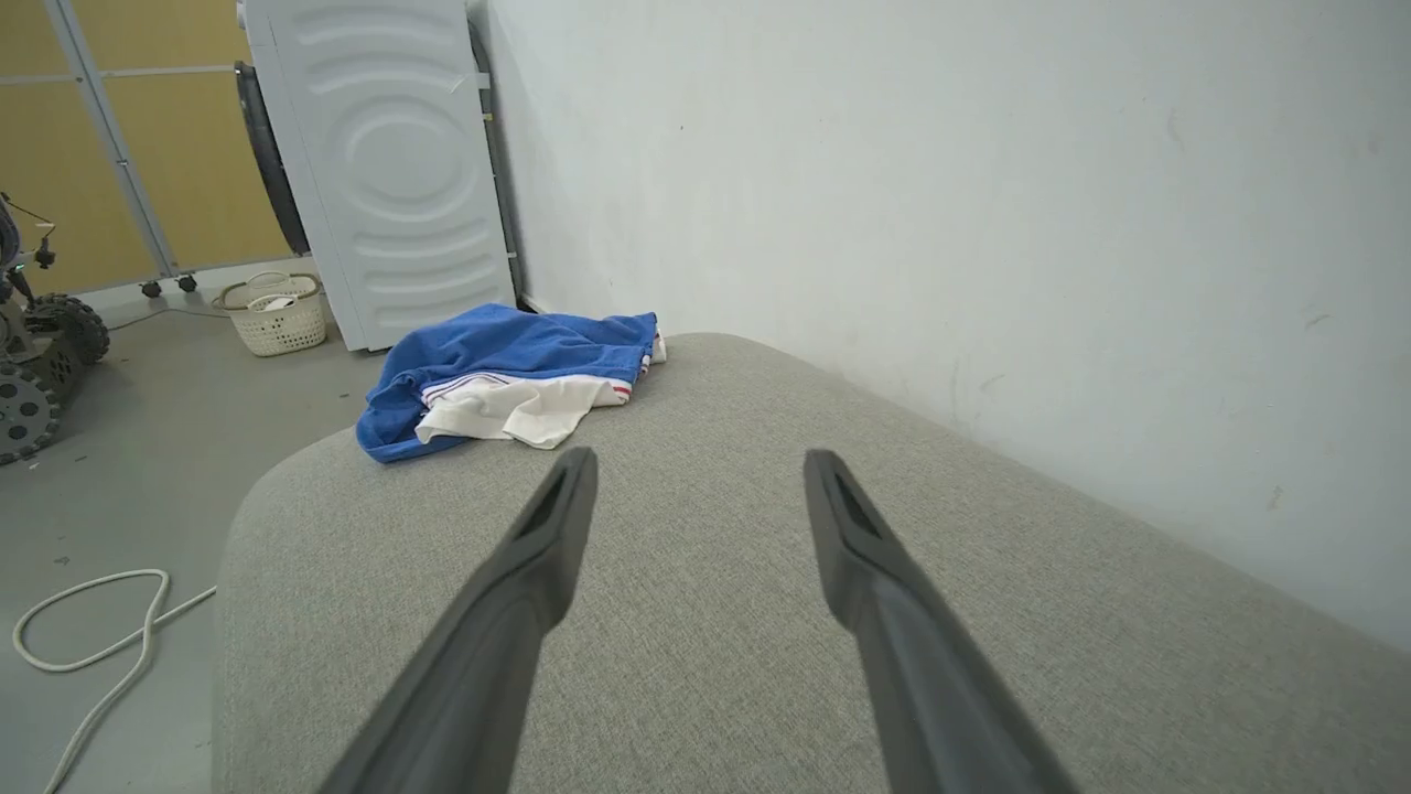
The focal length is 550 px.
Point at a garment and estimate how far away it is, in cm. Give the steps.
Location: (497, 373)
Endpoints: (373, 389), (647, 364)
Size in the image = √((647 - 373)² + (389 - 364)²) = 275 px
Real size ≈ 22.4 cm
Depth = focal length × real size / size in the image = 550 × 22.4 / 275 = 44.8 cm
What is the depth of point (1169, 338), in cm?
39.3
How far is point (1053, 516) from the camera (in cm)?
34.0
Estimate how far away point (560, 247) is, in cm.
137.8
